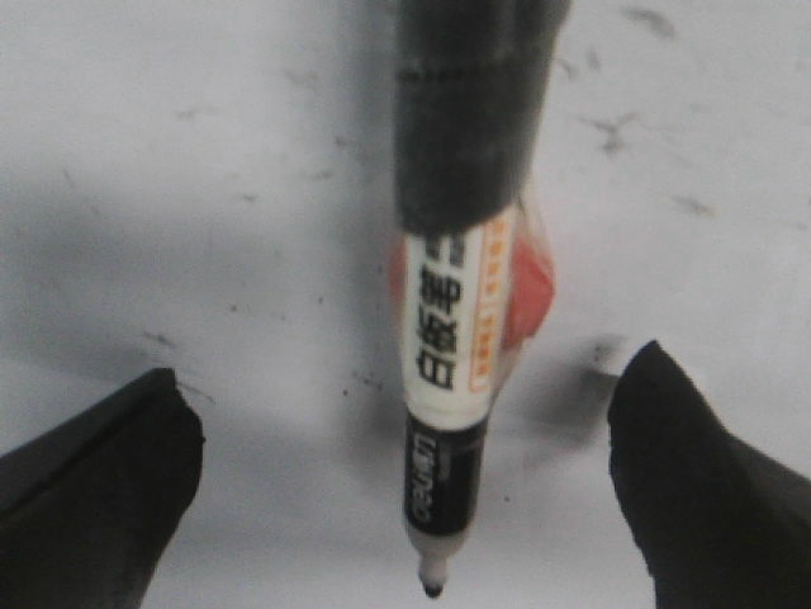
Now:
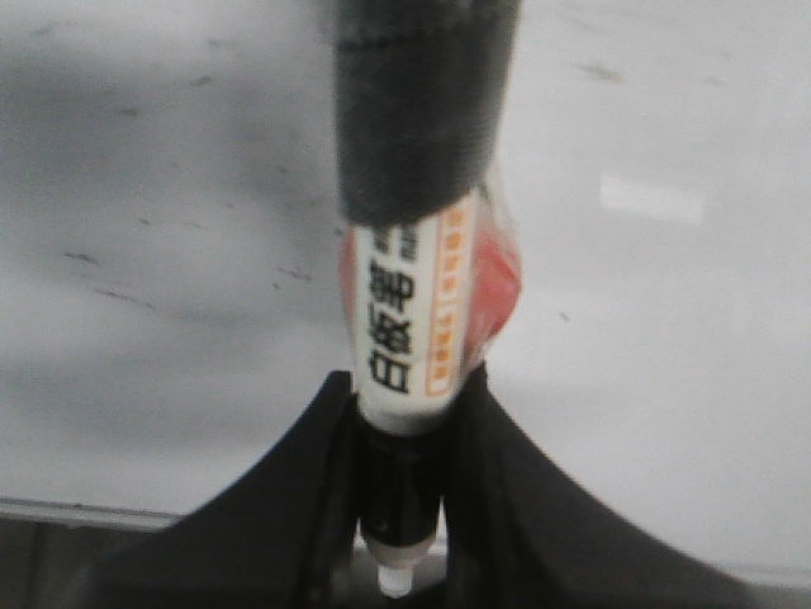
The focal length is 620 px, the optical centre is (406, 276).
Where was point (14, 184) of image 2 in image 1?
[120, 260]
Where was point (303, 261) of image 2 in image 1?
[377, 363]
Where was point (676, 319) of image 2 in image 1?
hidden
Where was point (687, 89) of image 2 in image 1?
[776, 228]
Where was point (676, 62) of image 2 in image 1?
[767, 203]
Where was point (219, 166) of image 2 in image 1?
[320, 260]
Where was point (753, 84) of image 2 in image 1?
out of view
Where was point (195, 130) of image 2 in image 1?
[307, 224]
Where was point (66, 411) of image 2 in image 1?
hidden
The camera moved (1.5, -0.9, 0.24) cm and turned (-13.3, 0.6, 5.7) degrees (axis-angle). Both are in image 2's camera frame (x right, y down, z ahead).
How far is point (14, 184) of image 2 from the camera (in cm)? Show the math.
Same point in image 1: (120, 260)
Lens distortion: small
Corrected for the turn = (120, 260) rotated by (13.3, -0.6, -5.7) degrees = (96, 143)
Shift in x = 96 - 14 = 82 px
Pixels from centre = 96 - 406 = -310 px
Depth = (focal length * move right - pixels from centre * move ahead) / shift = (620 * 1.5 - (-310) * 0.24) / 82 = (930 - (-74.4)) / 82 = 1004.4 / 82 = 12.2 cm
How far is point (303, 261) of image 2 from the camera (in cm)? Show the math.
Same point in image 1: (377, 363)
Lens distortion: small
Corrected for the turn = (377, 363) rotated by (13.3, -0.6, -5.7) degrees = (372, 221)
Shift in x = 372 - 303 = 69 px
Pixels from centre = 372 - 406 = -34 px
Depth = (focal length * move right - pixels from centre * move ahead) / shift = (620 * 1.5 - (-34) * 0.24) / 69 = (930 - (-8.16)) / 69 = 938.16 / 69 = 13.6 cm
